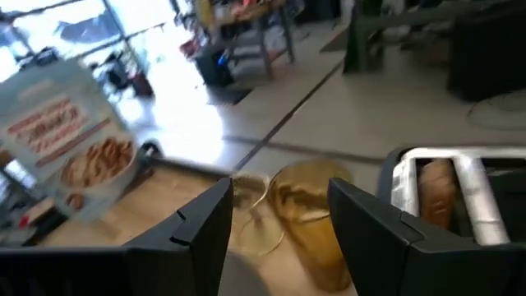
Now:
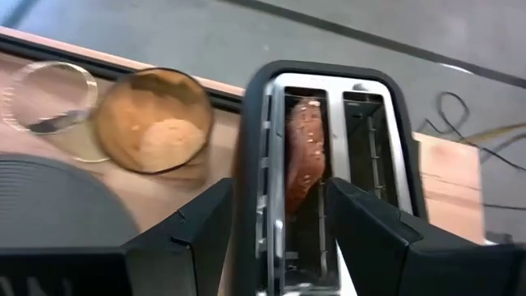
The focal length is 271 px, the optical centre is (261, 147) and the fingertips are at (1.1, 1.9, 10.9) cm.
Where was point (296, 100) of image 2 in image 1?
[426, 165]
